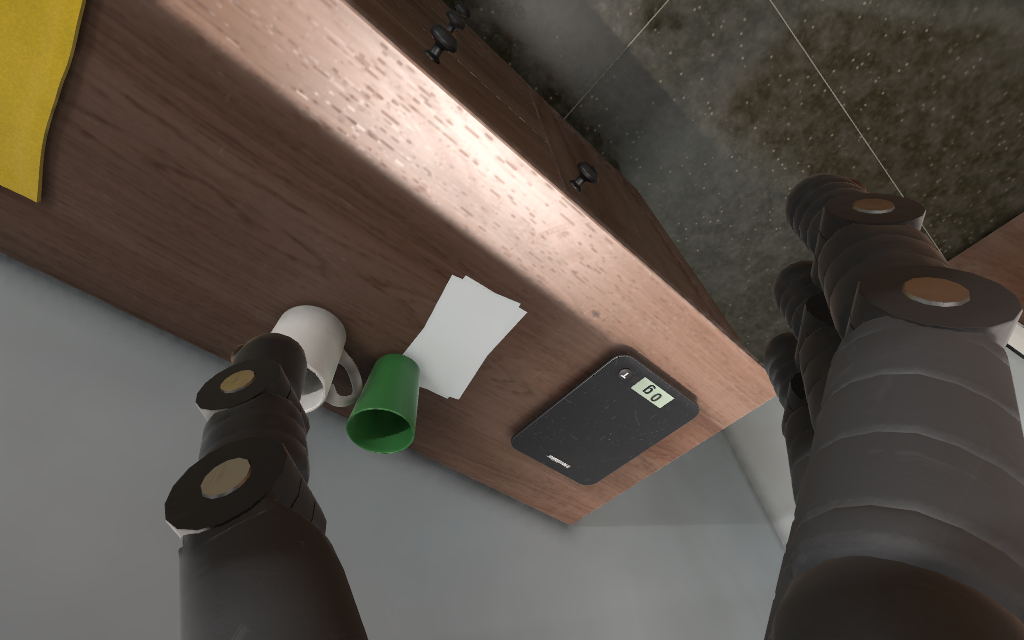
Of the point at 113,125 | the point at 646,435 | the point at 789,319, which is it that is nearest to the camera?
the point at 789,319

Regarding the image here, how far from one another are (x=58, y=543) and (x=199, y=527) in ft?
1.501

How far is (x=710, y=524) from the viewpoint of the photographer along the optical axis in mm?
1228

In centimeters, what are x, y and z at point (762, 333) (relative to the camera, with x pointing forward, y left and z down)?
(166.4, -86.6, 4.7)

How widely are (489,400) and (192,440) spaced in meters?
0.336

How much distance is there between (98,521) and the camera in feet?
1.342

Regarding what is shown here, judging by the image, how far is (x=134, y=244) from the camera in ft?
1.615

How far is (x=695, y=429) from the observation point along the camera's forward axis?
699 mm

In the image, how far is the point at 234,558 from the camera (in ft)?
0.236

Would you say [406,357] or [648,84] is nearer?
[406,357]

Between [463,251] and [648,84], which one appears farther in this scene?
[648,84]

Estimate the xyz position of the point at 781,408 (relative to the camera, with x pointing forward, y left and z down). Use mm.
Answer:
(1728, -967, 318)

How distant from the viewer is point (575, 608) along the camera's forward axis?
28.33 inches

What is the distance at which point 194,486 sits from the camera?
0.287 ft

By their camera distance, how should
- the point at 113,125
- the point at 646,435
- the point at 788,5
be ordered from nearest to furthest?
1. the point at 113,125
2. the point at 646,435
3. the point at 788,5

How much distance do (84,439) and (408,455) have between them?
359mm

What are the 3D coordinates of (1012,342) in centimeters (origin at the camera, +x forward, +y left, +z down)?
(126.6, -131.7, 5.9)

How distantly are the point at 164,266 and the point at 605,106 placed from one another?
3.409 feet

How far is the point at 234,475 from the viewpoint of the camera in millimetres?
88

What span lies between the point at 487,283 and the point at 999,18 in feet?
4.833

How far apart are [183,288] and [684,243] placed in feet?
4.215

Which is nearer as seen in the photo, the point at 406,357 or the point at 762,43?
the point at 406,357

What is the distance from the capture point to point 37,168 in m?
0.439
